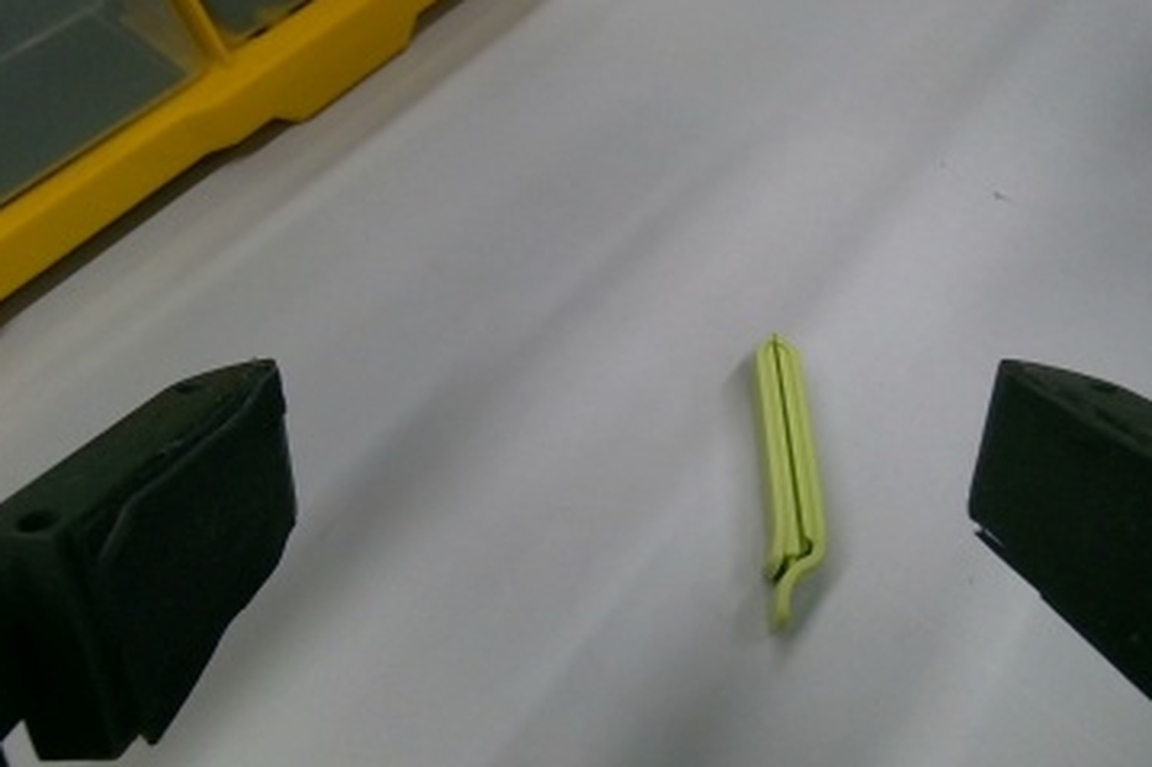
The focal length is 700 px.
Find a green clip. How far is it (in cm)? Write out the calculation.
Location: (790, 470)
Edges: (781, 337), (798, 584)
Apparent size = √((798 − 781)² + (584 − 337)²) = 248 px
Physical size ≈ 5.9 cm
Distance from the camera = focal length × physical size / apparent size = 700 × 5.9 / 248 = 16.7 cm
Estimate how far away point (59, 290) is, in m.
0.210
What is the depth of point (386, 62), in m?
0.252
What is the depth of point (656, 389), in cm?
17.8
